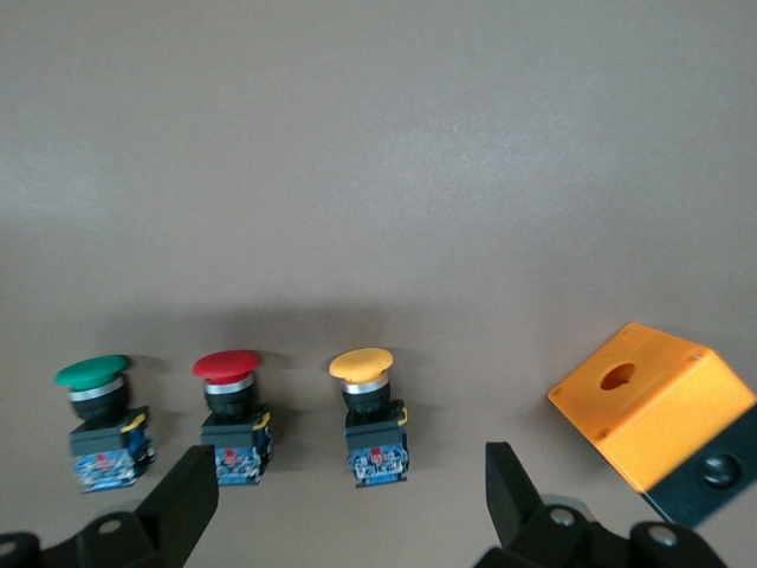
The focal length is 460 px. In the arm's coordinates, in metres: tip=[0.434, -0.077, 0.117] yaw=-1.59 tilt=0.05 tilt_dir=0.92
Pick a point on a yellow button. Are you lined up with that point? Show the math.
Yellow button: at (369, 408)
Spot straight below the gripper: (367, 374)
Error right in the image ≈ 0.000 m
Error up in the image ≈ -0.022 m
Image right, in the arm's axes = (cos(yaw), sin(yaw)) = (cos(-1.59), sin(-1.59)) = (-0.019, -1.000)
Image up, in the arm's axes = (-sin(yaw), cos(yaw)) = (1.000, -0.019)
Move = error right × image right + error up × image up = 0.000 × (-0.019, -1.000) + (-0.022) × (1.000, -0.019) = (-0.022, 0.000) m
Target = tip + move = (0.434, -0.077) + (-0.022, 0.000) = (0.412, -0.077) m
Length of the move = √((-0.022)² + 0.000²) = 0.022 m
Lined up (within 0.02 m)? 0.022 ≥ 0.02, so no
